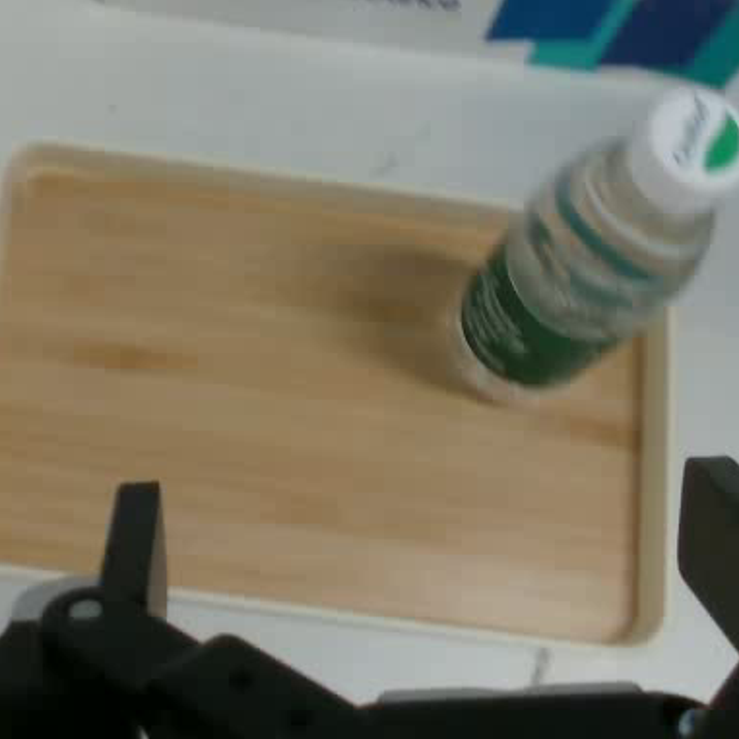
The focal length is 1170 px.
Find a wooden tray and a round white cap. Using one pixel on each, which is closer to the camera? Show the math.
Wooden tray: pixel (218, 334), depth: about 51.0 cm
Round white cap: pixel (691, 154), depth: about 36.7 cm
Depths: 36.7 < 51.0
Answer: round white cap
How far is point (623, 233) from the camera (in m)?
0.39
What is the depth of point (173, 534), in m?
0.48
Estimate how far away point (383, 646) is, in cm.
48.1
